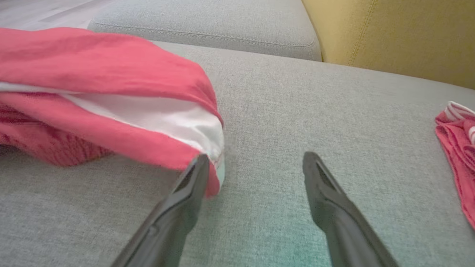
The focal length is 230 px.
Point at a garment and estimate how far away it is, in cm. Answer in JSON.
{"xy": [75, 94], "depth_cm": 12.1}
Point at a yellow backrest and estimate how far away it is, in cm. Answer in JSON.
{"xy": [420, 14], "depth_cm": 37.9}
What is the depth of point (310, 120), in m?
0.204
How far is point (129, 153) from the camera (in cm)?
11.5
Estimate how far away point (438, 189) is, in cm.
16.3
